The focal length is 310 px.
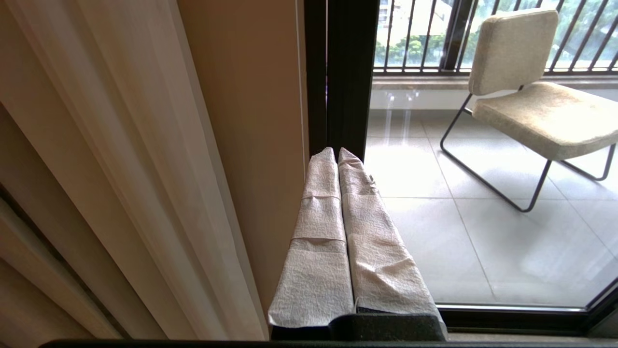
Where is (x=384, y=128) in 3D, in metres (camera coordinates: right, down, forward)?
(0.448, -0.328, 1.896)

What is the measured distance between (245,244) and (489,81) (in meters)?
1.605

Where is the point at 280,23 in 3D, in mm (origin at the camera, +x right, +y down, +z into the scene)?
(-39, -207, 404)

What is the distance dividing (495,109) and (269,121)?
151.0cm

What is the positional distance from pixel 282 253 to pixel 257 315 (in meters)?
0.171

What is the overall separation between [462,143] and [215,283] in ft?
5.403

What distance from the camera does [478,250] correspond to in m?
1.327

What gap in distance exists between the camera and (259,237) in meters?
0.670

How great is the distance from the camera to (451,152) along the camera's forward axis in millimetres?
1775

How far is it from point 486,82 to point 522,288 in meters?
1.011

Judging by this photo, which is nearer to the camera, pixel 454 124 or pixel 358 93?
pixel 358 93

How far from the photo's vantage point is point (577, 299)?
1242 mm

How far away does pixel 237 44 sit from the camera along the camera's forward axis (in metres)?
0.424

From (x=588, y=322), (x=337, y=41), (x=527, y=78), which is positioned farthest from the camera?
(x=527, y=78)

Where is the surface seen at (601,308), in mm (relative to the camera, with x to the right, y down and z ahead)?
(979, 416, 1060)

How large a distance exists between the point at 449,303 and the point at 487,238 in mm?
369

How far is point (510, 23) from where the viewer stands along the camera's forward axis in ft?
4.945

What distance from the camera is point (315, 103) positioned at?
0.580 metres

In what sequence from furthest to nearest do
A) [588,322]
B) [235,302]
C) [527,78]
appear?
1. [527,78]
2. [588,322]
3. [235,302]

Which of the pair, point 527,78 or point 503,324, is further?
point 527,78

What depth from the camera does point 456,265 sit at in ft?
4.374

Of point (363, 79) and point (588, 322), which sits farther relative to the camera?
point (588, 322)

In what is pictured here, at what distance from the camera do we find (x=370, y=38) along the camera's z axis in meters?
0.540
